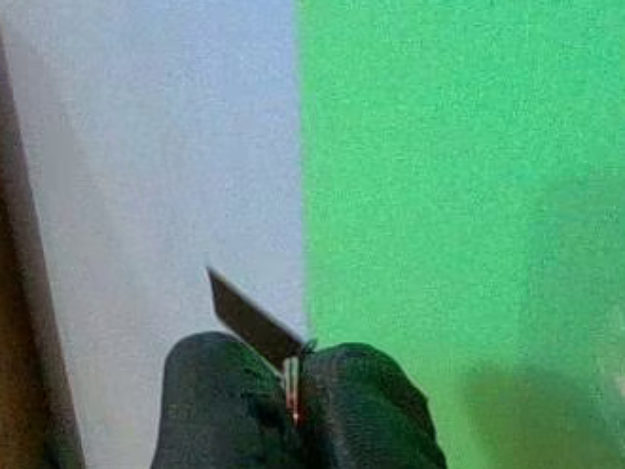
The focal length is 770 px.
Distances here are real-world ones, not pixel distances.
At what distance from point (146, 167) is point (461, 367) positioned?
0.573 feet

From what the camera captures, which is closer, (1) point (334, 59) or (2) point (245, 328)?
(1) point (334, 59)

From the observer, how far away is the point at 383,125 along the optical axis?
0.150 metres

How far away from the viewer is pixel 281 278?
0.667ft

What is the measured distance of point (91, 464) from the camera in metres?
0.514

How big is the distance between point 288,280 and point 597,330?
9.9cm

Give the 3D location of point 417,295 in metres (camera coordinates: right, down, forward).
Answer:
(0.020, 0.012, 0.149)

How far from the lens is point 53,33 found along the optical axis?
0.363 meters

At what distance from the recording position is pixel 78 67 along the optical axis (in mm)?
337

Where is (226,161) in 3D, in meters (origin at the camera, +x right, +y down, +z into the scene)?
(-0.025, -0.021, 0.219)

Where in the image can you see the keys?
(290, 382)

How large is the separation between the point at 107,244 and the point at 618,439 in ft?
0.943

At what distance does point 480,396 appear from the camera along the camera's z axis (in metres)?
0.138

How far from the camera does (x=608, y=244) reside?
10.9cm

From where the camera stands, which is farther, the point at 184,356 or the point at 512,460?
the point at 512,460

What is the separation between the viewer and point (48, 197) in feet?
1.464

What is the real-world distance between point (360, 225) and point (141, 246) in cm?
16.8

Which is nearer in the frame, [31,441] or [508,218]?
[508,218]
